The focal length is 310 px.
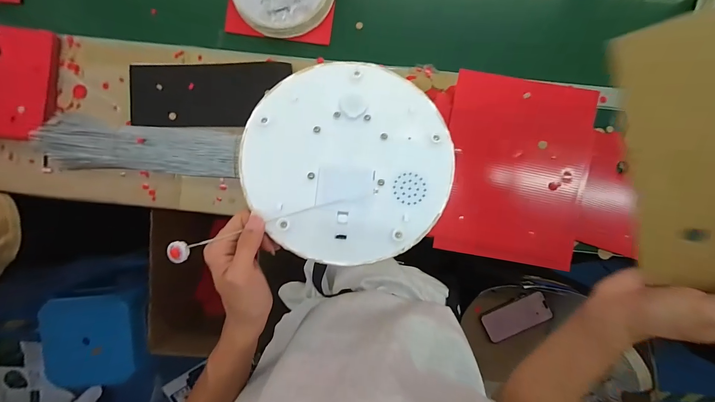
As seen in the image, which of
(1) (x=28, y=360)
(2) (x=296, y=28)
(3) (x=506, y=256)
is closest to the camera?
(3) (x=506, y=256)

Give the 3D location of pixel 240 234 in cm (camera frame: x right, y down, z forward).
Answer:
(-10.8, 3.1, 28.2)

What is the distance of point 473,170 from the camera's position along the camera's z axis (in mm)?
593

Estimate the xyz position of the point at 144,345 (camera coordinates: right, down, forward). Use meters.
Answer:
(-0.692, 0.469, 0.999)

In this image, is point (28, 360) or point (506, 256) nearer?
point (506, 256)

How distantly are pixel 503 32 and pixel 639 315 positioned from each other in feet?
2.036

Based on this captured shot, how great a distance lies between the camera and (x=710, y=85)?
16.12 inches

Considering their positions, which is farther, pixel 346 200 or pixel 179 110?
pixel 179 110

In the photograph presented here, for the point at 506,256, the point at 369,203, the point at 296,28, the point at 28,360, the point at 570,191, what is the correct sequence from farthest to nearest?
the point at 28,360, the point at 296,28, the point at 506,256, the point at 570,191, the point at 369,203

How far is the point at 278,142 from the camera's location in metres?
0.308

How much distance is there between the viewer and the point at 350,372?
277 millimetres

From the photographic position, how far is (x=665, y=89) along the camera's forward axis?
0.474m

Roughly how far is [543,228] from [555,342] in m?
0.216

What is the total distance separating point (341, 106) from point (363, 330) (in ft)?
0.781

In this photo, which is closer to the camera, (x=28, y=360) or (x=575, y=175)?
(x=575, y=175)

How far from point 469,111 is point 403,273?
0.328 m

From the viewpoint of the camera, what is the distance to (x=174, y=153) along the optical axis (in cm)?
59.9

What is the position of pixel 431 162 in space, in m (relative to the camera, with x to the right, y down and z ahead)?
(0.076, -0.040, 0.318)

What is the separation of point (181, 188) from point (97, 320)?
0.756 meters

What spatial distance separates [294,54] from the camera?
0.713 metres

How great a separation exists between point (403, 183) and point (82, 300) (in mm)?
1208

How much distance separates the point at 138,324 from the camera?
3.156 ft

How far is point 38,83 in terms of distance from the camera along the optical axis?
0.634 metres
